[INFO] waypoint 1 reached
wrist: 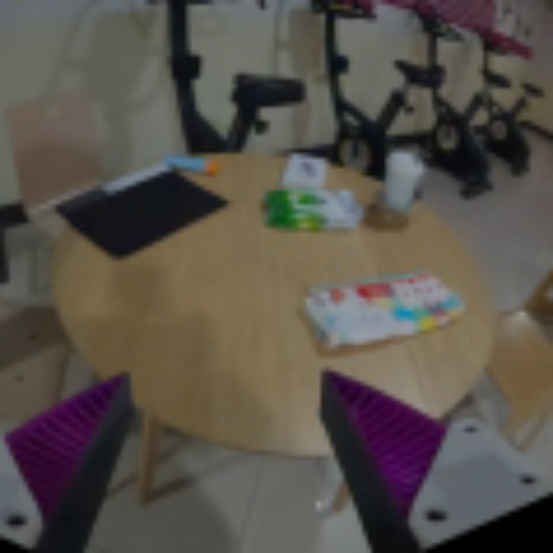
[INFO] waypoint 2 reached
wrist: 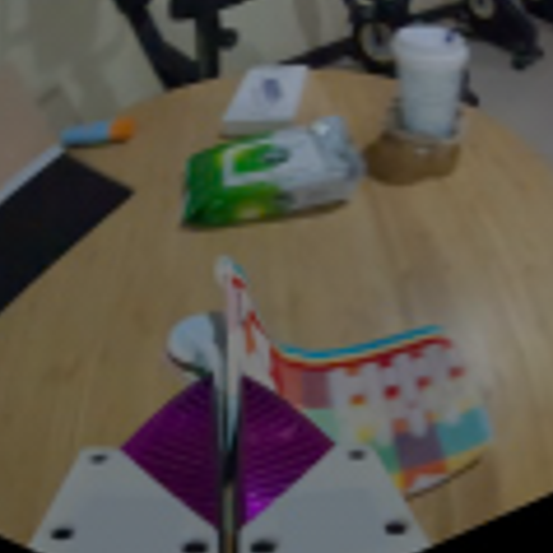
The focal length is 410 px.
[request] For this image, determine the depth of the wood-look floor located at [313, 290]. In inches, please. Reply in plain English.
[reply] 15.4 inches or so.
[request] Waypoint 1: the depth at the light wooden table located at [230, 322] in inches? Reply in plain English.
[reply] The light wooden table located at [230, 322] sits about 24.9 inches away.
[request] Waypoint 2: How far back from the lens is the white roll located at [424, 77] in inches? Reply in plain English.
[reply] 15.6 inches.
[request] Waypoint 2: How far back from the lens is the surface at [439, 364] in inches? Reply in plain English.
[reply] Looks like 12.0 inches.
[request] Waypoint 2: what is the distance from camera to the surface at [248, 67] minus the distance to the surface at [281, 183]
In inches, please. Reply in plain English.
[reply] Roughly 69.3 inches farther from the camera.
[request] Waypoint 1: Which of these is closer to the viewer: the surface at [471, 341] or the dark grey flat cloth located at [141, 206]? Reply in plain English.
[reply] The surface at [471, 341], I think.
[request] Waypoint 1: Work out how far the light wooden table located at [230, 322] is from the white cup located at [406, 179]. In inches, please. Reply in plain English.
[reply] Straight line: 21.1 inches.
